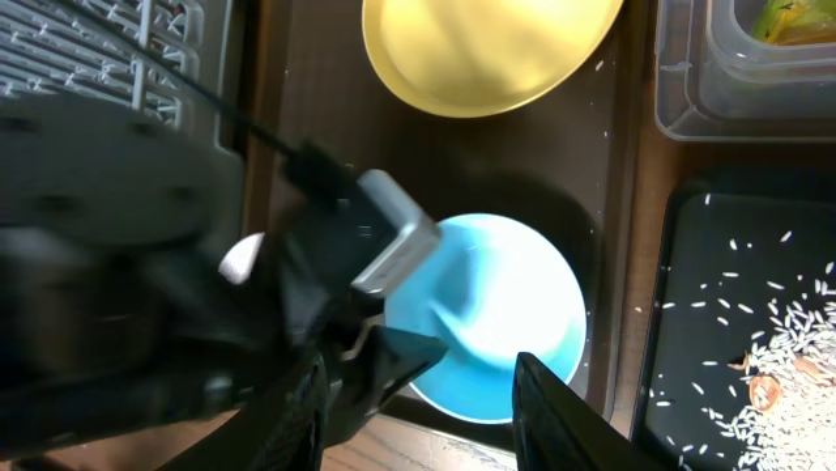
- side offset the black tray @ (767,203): right 19.0 centimetres
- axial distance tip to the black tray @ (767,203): 14.3 centimetres
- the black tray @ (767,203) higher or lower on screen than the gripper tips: higher
